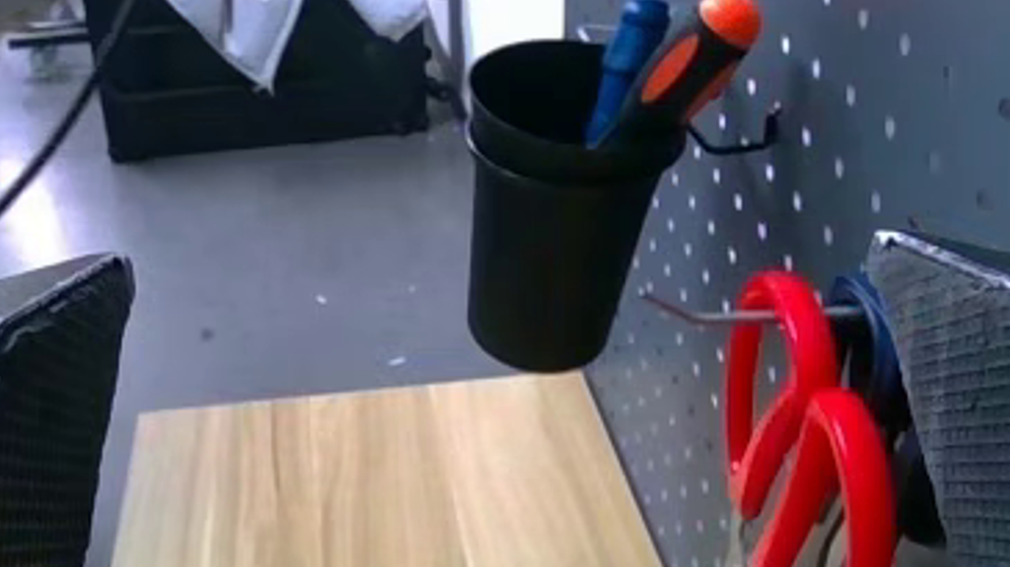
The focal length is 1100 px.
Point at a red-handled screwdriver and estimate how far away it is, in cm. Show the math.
Pixel: (693, 64)
Opposite edges: (622, 142), (752, 3)
Size in the image = √((752 − 622)² + (142 − 3)²) = 190 px
Actual size ≈ 6.4 cm
Distance = focal length × actual size ÷ size in the image = 1100 × 6.4 ÷ 190 = 37.1 cm
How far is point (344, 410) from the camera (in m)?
0.693
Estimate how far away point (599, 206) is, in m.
0.395
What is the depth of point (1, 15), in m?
0.338
